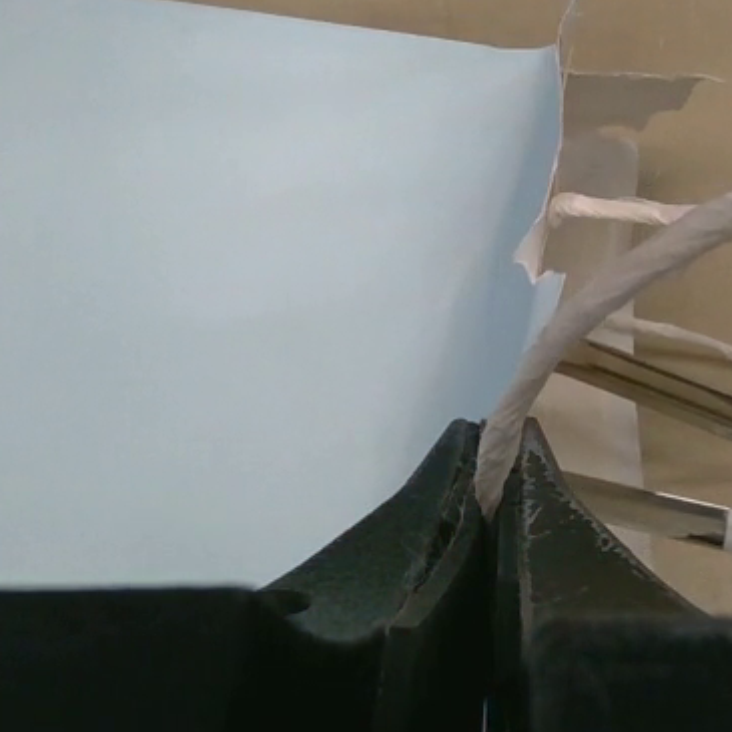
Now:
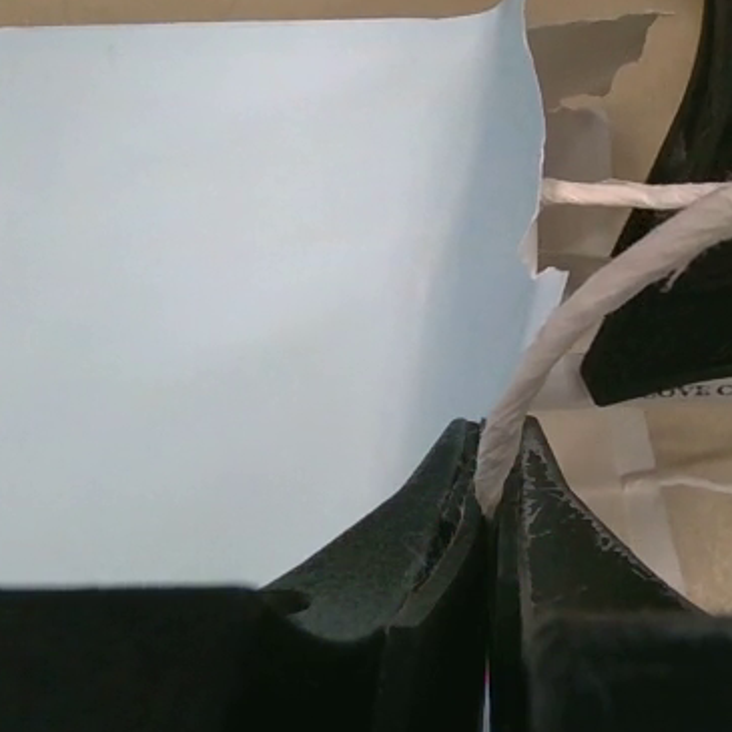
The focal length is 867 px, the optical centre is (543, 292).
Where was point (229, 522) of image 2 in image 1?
[376, 452]
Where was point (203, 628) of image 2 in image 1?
on the gripper
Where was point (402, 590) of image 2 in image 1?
on the gripper
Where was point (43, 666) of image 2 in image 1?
on the gripper
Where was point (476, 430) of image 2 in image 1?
on the gripper
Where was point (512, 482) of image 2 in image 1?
on the gripper
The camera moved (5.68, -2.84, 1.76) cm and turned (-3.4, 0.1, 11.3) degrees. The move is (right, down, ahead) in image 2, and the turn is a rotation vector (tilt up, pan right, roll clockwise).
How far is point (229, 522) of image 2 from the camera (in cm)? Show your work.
Same point in image 1: (376, 452)
Lens distortion: small
Corrected for the turn = (376, 452) rotated by (3.4, -0.1, -11.3) degrees = (405, 429)
Parallax in x = 405 - 229 = 176 px
Pixels from centre = 405 - 543 = -138 px
Depth = (focal length * move right - pixels from centre * move ahead) / parallax = (867 * 5.68 - (-138) * 1.76) / 176 = (4924.56 - (-242.88)) / 176 = 5167.44 / 176 = 29.4 cm
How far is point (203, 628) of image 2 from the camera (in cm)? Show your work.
Same point in image 1: it moves with the camera, so can't triangulate
Depth by eye: about 3.2 cm
